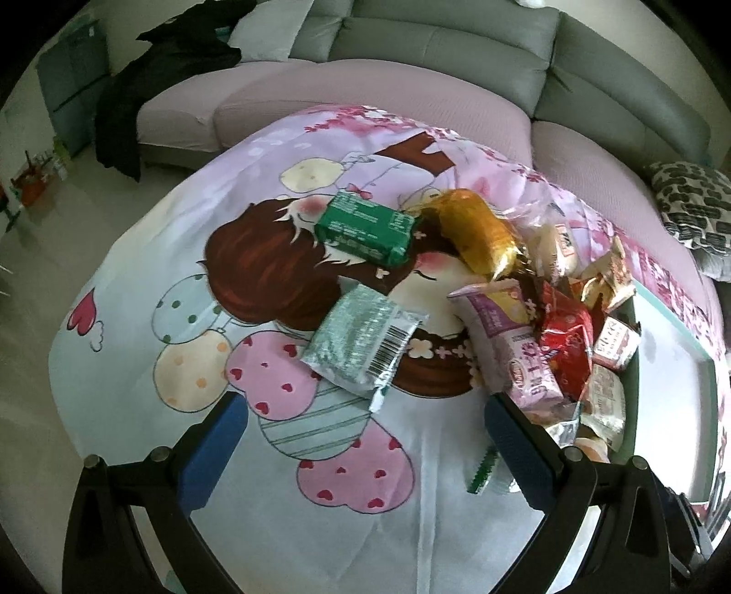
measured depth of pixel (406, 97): 45.3 cm
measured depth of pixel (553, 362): 16.8 cm
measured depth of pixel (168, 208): 23.0 cm
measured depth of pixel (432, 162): 28.9 cm
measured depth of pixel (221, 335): 17.6 cm
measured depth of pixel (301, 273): 20.8 cm
